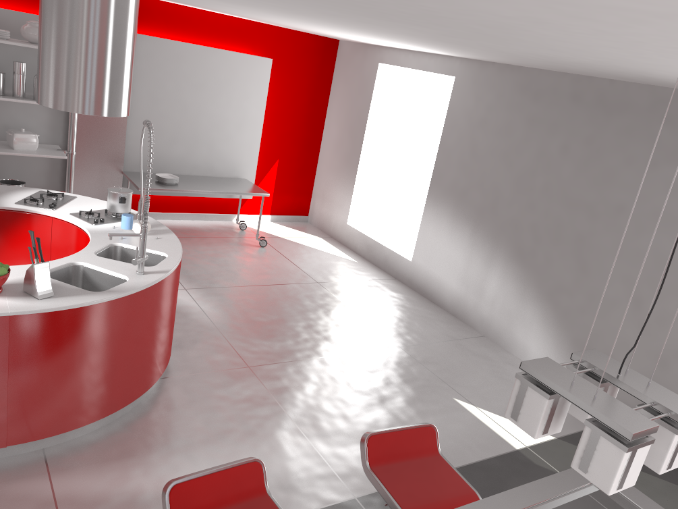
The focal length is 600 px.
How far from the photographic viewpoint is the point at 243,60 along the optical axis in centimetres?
722

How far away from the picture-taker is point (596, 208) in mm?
5001

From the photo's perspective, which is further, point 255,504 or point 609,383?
point 255,504

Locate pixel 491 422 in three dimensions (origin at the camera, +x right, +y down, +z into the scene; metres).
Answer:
(1.15, 1.26, 4.50)

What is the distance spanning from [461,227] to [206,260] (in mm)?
2792

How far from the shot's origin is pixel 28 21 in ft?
18.6

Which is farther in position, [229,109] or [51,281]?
[229,109]

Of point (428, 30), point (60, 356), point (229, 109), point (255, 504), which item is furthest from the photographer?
point (229, 109)

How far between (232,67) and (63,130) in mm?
2050

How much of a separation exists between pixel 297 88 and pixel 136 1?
3.96 meters

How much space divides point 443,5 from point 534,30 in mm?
481

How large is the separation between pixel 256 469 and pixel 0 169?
17.7 ft

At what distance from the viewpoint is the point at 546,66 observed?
193 inches

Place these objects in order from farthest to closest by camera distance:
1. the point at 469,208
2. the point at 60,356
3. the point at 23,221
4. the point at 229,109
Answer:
the point at 229,109 > the point at 469,208 > the point at 23,221 > the point at 60,356

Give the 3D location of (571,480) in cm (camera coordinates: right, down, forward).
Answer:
(88, 86, 227)

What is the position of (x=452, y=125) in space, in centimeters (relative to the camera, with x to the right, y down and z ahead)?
(121, -138, 638)

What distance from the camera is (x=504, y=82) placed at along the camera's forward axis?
19.0 feet

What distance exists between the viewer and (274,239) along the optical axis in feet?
25.5

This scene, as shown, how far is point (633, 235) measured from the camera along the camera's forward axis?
4.74 m

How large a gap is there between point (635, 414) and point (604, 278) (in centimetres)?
398

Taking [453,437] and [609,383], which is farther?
[453,437]

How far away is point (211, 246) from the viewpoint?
23.2ft

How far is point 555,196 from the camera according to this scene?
5329 mm
